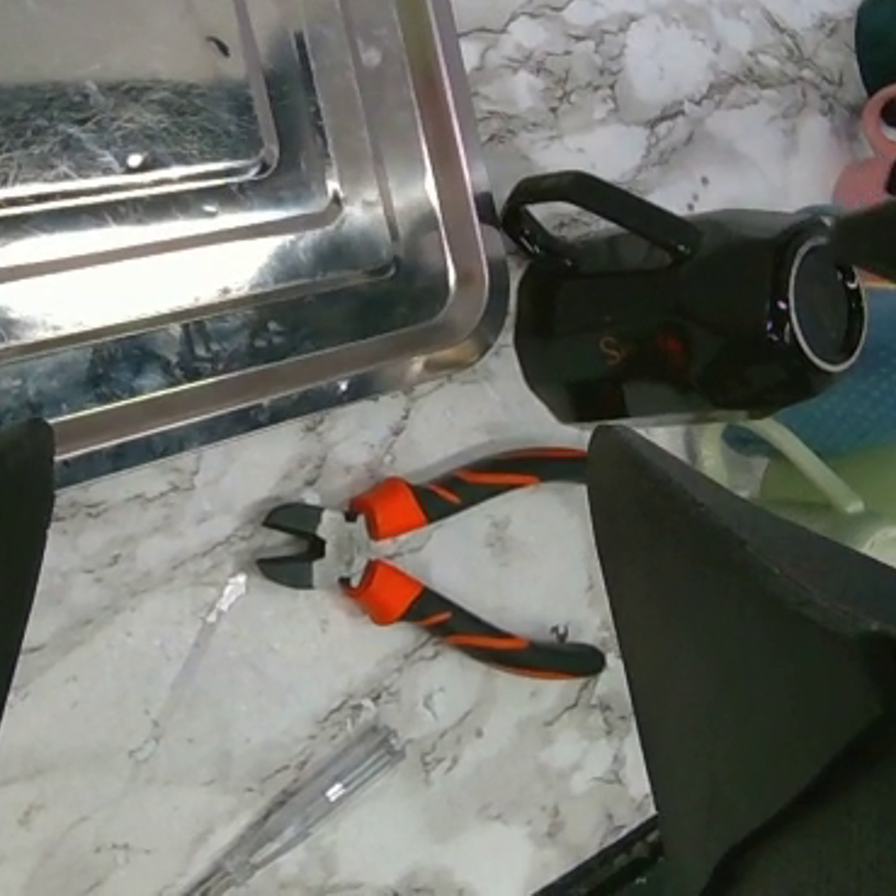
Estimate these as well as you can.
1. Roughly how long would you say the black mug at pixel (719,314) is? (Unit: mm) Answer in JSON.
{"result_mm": 124}
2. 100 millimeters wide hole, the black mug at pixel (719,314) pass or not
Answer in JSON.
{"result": true}
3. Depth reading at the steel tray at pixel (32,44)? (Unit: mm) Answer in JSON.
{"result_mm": 292}
